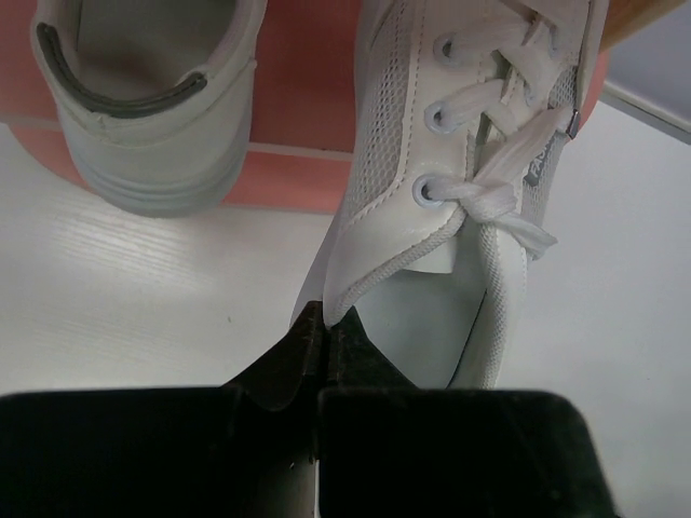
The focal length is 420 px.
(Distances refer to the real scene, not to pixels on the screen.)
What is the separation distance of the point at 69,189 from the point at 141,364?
15.7 cm

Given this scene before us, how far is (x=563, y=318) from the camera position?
0.477m

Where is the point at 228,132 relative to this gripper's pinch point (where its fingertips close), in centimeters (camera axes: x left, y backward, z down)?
(3.8, -0.3, -6.4)

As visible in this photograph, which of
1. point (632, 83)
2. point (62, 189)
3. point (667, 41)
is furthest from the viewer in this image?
point (632, 83)

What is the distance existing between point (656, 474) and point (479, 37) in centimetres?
60.6

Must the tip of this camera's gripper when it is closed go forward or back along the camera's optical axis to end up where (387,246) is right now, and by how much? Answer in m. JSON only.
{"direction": "back", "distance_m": 0.038}

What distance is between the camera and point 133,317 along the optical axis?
35.6 centimetres

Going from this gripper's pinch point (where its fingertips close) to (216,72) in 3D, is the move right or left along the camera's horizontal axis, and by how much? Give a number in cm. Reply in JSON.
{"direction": "left", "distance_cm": 3.4}

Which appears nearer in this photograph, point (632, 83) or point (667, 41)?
point (667, 41)

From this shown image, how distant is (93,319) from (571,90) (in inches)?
14.56

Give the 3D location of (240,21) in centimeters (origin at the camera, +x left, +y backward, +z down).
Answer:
(3.4, -13.1, -7.6)

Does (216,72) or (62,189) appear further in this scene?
(62,189)

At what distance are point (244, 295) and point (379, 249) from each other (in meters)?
0.291

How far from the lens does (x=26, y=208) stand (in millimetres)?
337

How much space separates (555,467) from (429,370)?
0.126 metres

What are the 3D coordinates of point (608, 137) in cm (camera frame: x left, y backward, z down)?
(-31.3, -50.4, -15.4)

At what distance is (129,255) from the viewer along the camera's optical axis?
35.7cm

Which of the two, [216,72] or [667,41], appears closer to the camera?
[216,72]

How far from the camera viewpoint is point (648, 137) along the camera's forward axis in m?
0.522

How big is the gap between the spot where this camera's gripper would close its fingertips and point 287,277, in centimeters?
24.9

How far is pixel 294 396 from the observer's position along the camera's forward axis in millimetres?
70

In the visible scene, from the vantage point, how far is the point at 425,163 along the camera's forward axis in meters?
0.112

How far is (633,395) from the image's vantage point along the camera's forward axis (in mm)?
500

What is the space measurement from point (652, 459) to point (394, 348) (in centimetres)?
53.5

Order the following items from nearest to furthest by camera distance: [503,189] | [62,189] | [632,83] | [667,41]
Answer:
[503,189] < [62,189] < [667,41] < [632,83]

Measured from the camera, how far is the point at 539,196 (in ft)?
0.398

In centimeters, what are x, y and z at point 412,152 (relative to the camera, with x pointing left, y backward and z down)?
(-1.7, -11.2, -3.0)
